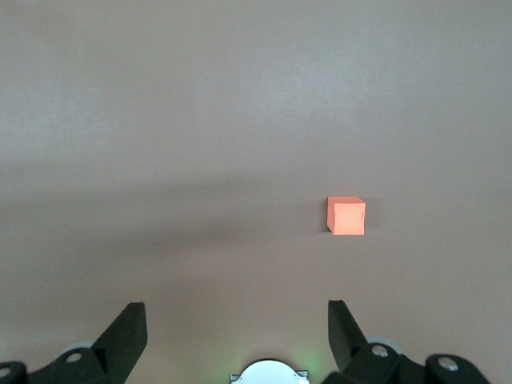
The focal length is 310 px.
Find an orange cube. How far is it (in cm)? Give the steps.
Pixel: (347, 216)
Edge pixels: (326, 216), (365, 216)
Size in the image = 365 - 326 = 39 px
Physical size ≈ 7.6 cm
Distance from the camera = focal length * physical size / size in the image = 310 * 7.6 / 39 = 60.4 cm
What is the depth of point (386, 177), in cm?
63.5
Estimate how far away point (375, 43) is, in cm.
58.3
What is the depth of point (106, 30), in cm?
59.3
